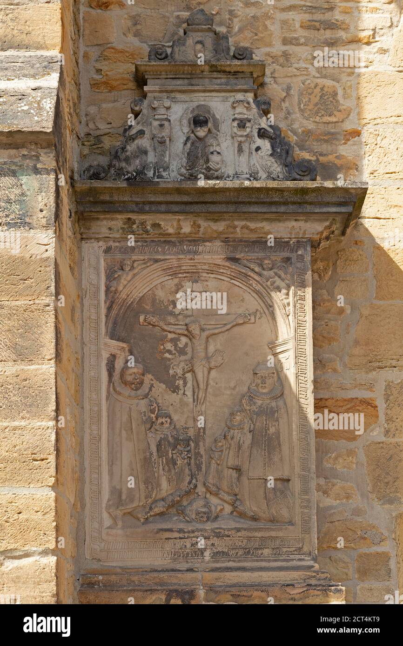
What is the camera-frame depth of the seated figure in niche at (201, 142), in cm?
501.6
